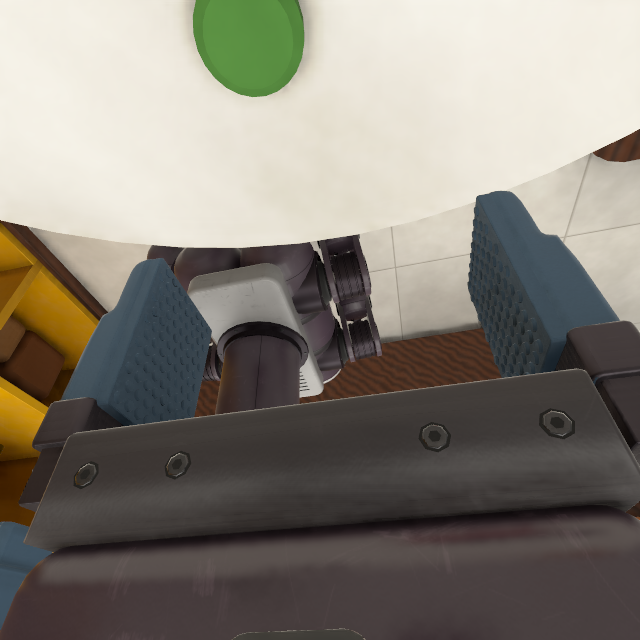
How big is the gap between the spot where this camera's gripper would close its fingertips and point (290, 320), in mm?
656

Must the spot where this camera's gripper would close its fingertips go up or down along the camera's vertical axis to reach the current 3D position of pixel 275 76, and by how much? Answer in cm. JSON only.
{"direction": "up", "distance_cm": 14.7}

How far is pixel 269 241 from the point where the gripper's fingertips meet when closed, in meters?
0.282

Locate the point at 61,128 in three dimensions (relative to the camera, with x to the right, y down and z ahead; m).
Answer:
(-0.202, -0.149, 0.306)

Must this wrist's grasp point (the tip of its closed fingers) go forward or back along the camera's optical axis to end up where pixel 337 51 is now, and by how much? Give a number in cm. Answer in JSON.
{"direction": "forward", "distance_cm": 14.1}

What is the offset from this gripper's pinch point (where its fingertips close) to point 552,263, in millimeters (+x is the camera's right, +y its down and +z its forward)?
(50, 3, -44)

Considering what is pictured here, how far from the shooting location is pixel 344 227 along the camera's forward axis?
0.384 meters

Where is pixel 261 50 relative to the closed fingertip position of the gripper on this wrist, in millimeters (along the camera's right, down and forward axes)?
(-38, -156, 119)

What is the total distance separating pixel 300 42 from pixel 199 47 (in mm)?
65

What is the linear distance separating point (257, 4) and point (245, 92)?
2.00 inches

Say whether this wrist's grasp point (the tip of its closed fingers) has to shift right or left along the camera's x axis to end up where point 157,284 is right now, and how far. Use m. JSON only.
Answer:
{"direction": "left", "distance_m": 0.050}

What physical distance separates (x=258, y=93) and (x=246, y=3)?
5.0cm

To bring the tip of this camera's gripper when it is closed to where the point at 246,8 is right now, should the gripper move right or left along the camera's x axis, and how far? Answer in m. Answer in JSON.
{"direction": "left", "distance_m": 0.045}

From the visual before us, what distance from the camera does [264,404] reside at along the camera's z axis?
2.246 ft

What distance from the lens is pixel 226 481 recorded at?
0.208 feet

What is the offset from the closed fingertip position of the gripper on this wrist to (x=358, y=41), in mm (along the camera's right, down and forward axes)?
(25, -175, 137)

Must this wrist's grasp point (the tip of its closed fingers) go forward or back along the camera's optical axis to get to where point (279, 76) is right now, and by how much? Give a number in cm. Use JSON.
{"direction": "forward", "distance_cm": 13.1}

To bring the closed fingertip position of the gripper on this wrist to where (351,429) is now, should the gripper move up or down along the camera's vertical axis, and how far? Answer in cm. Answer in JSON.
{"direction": "down", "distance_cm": 3.4}

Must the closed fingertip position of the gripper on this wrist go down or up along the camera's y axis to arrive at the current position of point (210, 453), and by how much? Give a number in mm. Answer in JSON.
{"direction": "down", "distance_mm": 38}

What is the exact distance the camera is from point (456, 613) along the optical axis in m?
0.046
